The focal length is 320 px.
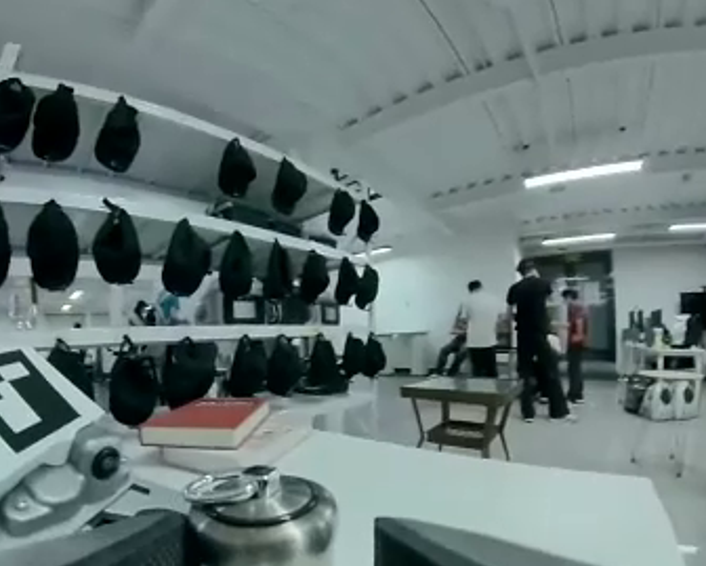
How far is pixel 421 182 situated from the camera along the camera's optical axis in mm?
4153

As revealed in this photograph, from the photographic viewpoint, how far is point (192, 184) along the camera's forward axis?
1.559 m

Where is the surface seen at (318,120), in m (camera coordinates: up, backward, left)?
(1.443, -2.792, 0.260)

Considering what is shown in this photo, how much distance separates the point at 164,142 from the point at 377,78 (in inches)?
71.58

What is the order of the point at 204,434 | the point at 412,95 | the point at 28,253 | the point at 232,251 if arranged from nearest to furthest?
1. the point at 204,434
2. the point at 28,253
3. the point at 232,251
4. the point at 412,95

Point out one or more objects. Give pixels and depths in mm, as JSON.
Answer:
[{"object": "steel lid", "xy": [261, 548], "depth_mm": 71}]

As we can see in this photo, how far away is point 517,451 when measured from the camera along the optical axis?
2333mm

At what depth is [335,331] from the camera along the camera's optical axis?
5.522ft

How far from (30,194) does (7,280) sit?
0.838ft

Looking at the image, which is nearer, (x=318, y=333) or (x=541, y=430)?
(x=318, y=333)

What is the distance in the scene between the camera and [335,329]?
66.35 inches

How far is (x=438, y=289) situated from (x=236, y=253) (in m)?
4.431

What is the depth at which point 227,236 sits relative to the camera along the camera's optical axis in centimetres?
123.3

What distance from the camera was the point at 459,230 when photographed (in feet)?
16.969

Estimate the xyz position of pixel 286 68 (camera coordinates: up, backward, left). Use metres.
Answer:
(1.558, -2.149, 0.401)

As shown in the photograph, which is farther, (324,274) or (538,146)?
(538,146)

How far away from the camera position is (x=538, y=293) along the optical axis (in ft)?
10.746

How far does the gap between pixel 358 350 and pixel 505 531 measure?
1.464m
